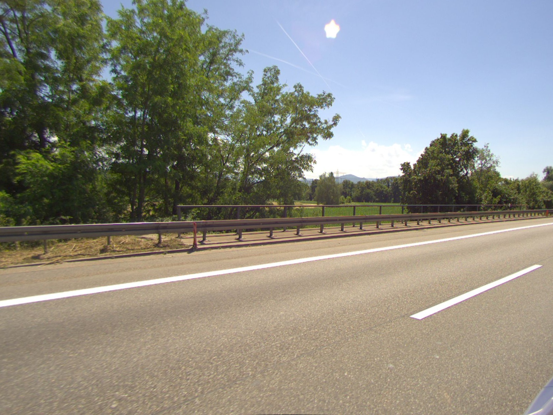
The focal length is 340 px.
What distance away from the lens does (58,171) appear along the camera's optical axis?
11213 millimetres

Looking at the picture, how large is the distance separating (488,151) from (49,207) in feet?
168

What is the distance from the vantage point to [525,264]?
26.5 ft

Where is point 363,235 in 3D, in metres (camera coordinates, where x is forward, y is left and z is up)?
(14.15, -3.64, -1.11)

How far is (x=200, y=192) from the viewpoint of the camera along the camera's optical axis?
2012 centimetres

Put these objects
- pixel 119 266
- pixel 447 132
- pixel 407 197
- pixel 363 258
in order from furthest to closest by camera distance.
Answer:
pixel 447 132
pixel 407 197
pixel 363 258
pixel 119 266

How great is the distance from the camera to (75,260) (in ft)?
26.0

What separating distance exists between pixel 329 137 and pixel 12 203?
51.0 feet

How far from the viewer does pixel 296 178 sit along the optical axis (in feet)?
69.7

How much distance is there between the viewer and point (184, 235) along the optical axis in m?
11.4

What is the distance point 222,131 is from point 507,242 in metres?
17.1

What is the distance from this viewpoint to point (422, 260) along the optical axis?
840cm

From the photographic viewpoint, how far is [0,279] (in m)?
6.15

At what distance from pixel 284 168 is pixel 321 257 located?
9.39 metres

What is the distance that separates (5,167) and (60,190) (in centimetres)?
203

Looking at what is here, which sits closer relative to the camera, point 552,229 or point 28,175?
point 28,175

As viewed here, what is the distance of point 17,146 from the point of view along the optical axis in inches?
573

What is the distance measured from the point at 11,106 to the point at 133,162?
5.38 meters

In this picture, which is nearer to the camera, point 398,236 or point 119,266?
point 119,266

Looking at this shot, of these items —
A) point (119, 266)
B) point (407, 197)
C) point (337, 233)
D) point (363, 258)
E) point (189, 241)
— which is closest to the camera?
point (119, 266)

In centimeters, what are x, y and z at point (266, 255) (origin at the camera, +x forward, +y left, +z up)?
(887, 24, -119)

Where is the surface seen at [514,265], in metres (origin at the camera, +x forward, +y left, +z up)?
(7.92, -5.64, -1.31)

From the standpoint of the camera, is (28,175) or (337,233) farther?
(337,233)
